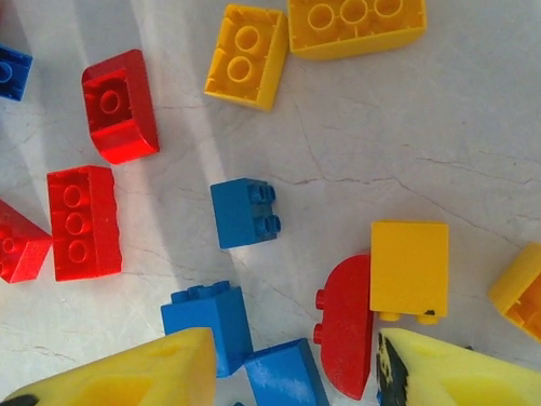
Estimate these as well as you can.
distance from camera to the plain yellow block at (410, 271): 17.7 centimetres
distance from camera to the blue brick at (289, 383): 21.1 centimetres
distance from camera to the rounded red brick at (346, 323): 18.6 centimetres
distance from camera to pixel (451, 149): 20.1 centimetres
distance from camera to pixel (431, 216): 20.4 centimetres
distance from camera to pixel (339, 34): 20.2 centimetres
